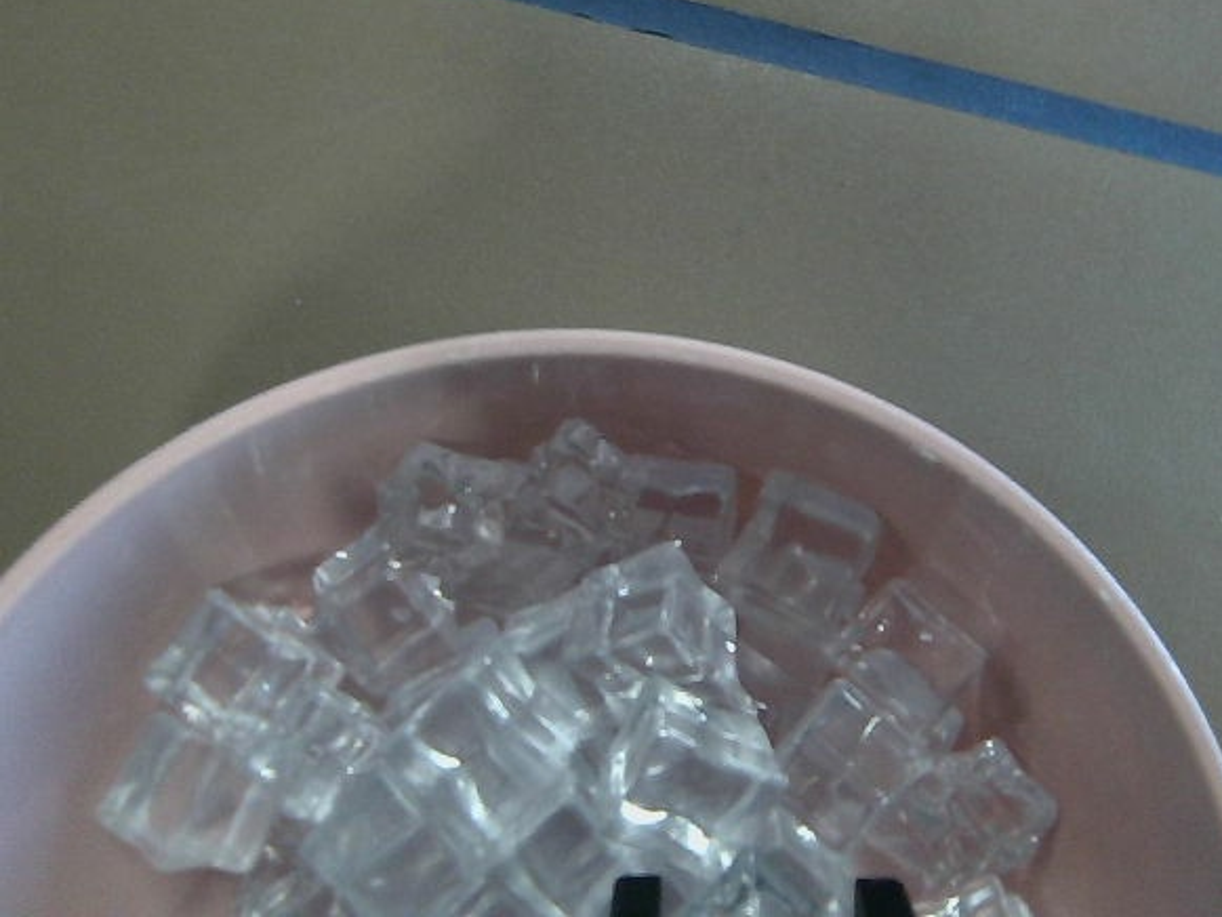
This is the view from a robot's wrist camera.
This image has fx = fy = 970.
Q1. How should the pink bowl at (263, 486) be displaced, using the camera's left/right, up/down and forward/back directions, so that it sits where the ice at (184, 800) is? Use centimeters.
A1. 2.5 left / 5.9 down / 2.5 forward

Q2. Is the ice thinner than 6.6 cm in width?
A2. yes

